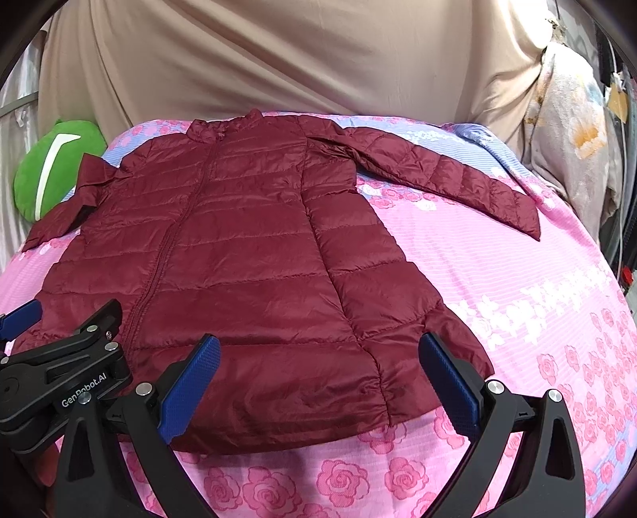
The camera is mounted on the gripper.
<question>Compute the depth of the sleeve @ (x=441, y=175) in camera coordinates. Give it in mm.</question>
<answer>425 millimetres.</answer>
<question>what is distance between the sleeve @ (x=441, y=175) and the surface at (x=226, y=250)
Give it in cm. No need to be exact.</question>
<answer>42 centimetres.</answer>
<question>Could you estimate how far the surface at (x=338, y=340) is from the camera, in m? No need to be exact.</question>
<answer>0.19 metres.</answer>
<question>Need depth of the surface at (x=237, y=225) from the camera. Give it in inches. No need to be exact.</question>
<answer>11 inches.</answer>
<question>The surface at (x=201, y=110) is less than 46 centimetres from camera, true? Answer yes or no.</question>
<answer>No.</answer>
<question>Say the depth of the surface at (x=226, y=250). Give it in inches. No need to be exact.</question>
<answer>10 inches.</answer>
